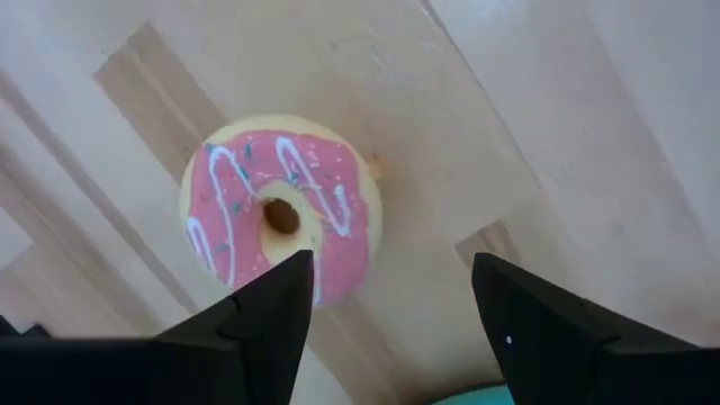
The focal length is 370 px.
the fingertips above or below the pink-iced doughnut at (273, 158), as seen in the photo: Below
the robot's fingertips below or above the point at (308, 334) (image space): Above
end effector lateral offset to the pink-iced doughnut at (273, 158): Left 4.2 cm
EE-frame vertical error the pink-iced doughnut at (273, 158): Up 2.5 cm
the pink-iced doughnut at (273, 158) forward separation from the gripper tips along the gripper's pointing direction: 3.4 cm
